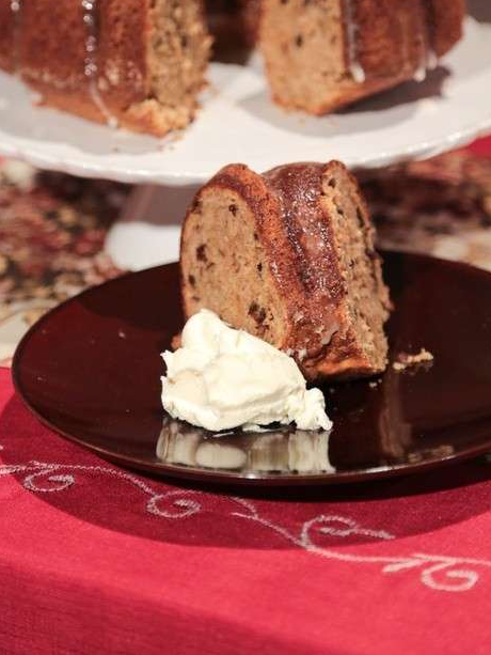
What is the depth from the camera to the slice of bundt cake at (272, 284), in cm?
84.2
